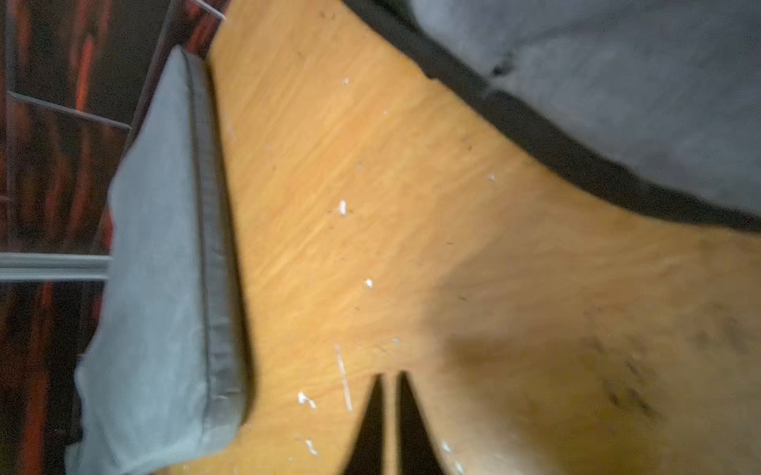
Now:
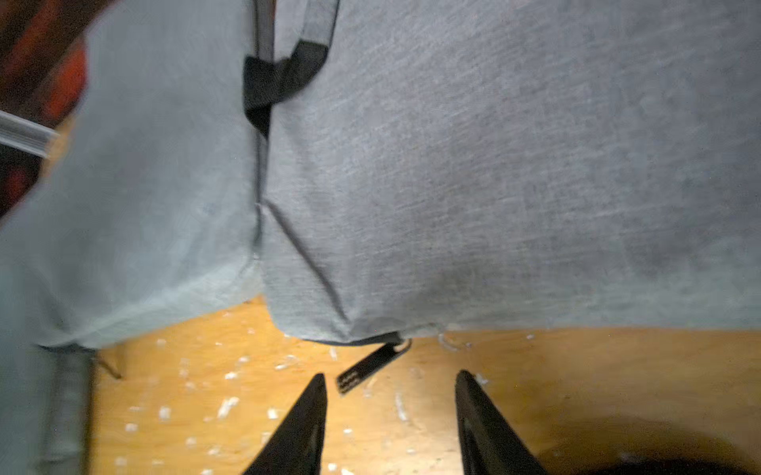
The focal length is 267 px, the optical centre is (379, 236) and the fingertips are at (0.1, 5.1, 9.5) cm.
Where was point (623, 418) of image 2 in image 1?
out of view
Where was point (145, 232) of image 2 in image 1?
[146, 392]
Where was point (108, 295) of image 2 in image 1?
[133, 443]
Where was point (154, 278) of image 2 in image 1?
[153, 437]
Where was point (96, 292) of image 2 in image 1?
[127, 438]
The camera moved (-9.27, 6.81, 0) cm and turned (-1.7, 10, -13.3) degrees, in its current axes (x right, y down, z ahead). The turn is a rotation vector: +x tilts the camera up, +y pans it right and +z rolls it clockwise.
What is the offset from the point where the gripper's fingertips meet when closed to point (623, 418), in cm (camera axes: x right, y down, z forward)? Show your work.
In image 1: out of view, so can't triangulate
Depth by eye ≈ 9.7 cm
Right of the camera ≈ 8.9 cm
Down from the camera ≈ 6.2 cm
Offset = (right, down, depth) − fingertips = (8.9, 6.2, 9.7) − (0.1, 5.1, 9.5) = (8.8, 1.1, 0.2) cm
If I closed now, would that point be between the fingertips? no
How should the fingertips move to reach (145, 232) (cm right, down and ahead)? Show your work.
In image 1: (146, 392)
Lens distortion: small
With the camera's turn undone = (146, 392) rotated by (1.7, -10, 13.3) degrees = (15, 339)
Shift in x = 15 − 145 = -130 px
Pixels from centre = 15 − 379 = -364 px
Depth = (focal length × move right − pixels from centre × move ahead) / shift = (267 × (-9.27) − (-364) × 0) / (-130) = (-2475.09 − 0) / (-130) = -2475.09 / (-130) = 19.0 cm
Right of the camera = (x − centre x) × depth / focal length = (145 − 379) × 19.0 / 267 = -16.7 cm
Down from the camera = (y − centre y) × depth / focal length = (232 − 236) × 19.0 / 267 = -0.3 cm
Offset = (right, down, depth) − fingertips = (-16.7, -0.3, 19.0) − (0.1, 5.1, 9.5) = (-16.8, -5.4, 9.5) cm
If I closed now, would that point be between the fingertips? no
